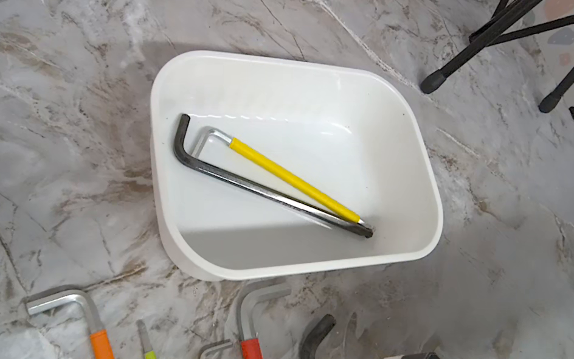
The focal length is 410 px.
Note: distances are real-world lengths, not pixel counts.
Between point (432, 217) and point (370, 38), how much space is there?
241 millimetres

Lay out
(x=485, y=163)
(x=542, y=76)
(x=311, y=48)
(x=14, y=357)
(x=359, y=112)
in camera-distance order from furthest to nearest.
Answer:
1. (x=542, y=76)
2. (x=485, y=163)
3. (x=311, y=48)
4. (x=359, y=112)
5. (x=14, y=357)

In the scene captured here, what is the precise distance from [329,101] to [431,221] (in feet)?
0.449

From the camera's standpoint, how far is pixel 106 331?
26.0cm

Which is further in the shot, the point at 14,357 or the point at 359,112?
the point at 359,112

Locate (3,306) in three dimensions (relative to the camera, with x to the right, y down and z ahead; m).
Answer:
(-0.182, 0.076, 0.237)

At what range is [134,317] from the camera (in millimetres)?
273

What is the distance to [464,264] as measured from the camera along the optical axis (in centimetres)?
45.2

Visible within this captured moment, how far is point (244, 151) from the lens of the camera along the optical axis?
0.357 metres

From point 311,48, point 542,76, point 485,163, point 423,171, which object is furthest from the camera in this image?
point 542,76

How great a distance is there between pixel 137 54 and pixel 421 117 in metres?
0.325

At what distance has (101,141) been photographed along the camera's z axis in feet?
1.008

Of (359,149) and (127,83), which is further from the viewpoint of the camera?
(359,149)

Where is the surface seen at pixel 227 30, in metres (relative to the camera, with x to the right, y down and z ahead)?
(-0.062, -0.136, 0.410)

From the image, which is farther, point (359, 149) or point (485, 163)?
point (485, 163)

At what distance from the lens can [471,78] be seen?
1.910 ft

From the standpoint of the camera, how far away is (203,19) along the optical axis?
1.314 ft

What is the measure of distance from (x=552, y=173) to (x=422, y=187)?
1.046ft

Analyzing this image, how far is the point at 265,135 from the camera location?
37.9 cm

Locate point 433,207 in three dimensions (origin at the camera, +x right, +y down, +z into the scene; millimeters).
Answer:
(120, 24, 361)

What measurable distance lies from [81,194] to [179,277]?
9.3 centimetres

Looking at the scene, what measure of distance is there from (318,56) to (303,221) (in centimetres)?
18.3

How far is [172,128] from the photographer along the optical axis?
0.334 metres
